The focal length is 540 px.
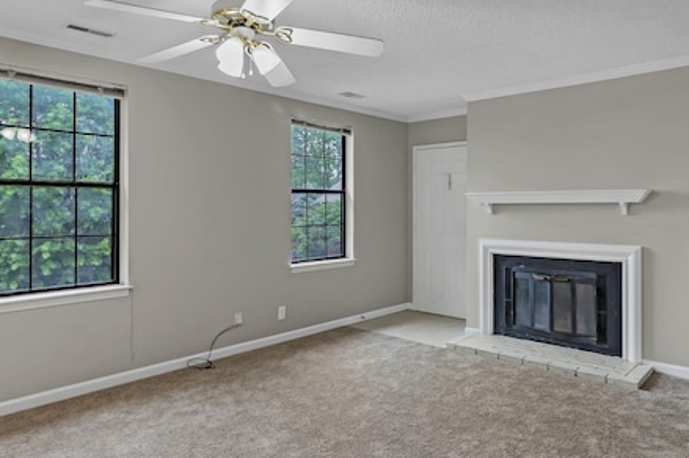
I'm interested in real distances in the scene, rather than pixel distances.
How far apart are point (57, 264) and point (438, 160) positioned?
4.02m

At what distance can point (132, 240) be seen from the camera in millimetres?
4080

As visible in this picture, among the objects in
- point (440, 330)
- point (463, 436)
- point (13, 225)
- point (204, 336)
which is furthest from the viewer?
point (440, 330)

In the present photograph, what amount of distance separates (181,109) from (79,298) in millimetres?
1622

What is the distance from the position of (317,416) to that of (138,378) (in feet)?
5.23

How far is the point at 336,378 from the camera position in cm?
402

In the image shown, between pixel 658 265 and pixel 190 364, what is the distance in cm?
377

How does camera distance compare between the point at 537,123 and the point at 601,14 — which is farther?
the point at 537,123

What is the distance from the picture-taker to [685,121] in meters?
3.84

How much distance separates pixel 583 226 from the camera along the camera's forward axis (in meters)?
4.43

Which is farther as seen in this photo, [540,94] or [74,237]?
[540,94]

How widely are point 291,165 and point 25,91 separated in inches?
89.0

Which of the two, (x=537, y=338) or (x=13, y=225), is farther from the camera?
(x=537, y=338)

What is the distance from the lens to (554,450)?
2.79 meters

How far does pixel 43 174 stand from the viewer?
3.70 m

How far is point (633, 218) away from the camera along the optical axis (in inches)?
163

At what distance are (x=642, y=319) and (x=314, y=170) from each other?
10.8 ft

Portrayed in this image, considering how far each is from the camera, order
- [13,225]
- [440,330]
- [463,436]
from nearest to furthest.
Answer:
[463,436] → [13,225] → [440,330]

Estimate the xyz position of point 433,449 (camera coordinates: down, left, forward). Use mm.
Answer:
(1175, -481, 2848)

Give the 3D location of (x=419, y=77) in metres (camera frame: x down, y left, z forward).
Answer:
(-1.29, -0.64, 4.50)

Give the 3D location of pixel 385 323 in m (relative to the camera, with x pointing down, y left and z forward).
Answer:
(1.03, -0.45, 5.79)

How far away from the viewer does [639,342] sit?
410cm

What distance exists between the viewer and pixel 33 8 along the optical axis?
10.2 feet
